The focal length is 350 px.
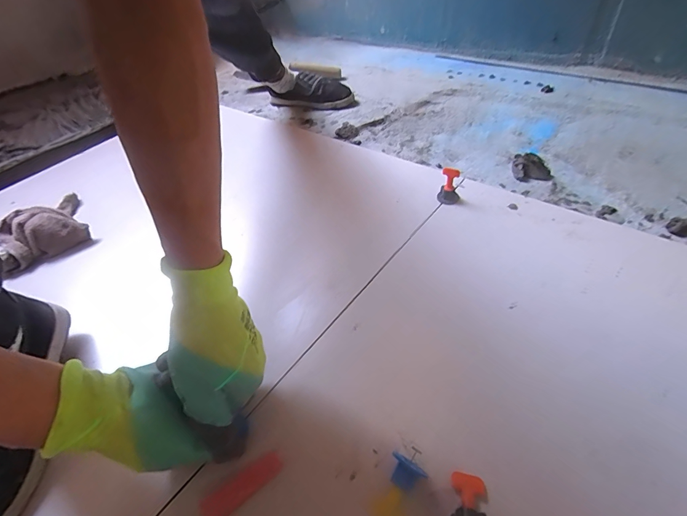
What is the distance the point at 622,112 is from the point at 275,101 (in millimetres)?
797

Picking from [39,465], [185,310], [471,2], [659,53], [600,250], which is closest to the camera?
[185,310]

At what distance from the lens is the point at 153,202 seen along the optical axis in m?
0.263

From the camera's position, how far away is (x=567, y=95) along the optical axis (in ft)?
2.609

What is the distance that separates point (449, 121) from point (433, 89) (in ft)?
0.439

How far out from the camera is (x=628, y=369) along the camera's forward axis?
365 millimetres

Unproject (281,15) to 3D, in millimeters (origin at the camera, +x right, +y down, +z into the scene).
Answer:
(-223, -865, 1260)

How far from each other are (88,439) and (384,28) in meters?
1.247

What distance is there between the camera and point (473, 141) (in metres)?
0.746

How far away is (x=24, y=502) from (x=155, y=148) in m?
0.332

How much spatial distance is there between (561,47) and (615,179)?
17.77 inches

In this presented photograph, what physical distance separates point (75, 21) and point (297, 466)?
5.032 feet

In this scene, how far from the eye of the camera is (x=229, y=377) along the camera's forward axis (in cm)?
27.6

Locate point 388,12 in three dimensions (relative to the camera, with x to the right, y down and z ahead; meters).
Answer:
(0.136, -0.746, 1.071)

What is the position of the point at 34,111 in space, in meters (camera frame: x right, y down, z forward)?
(-0.876, -0.415, 0.995)

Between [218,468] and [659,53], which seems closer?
[218,468]

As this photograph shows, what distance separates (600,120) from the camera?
72.1 cm

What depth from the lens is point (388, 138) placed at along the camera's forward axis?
31.38 inches

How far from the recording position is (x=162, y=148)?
24.6 cm

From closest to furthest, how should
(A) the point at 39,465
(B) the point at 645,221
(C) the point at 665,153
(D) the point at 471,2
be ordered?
(A) the point at 39,465
(B) the point at 645,221
(C) the point at 665,153
(D) the point at 471,2

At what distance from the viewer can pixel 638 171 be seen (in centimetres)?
60.0

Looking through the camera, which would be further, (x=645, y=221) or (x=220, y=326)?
(x=645, y=221)
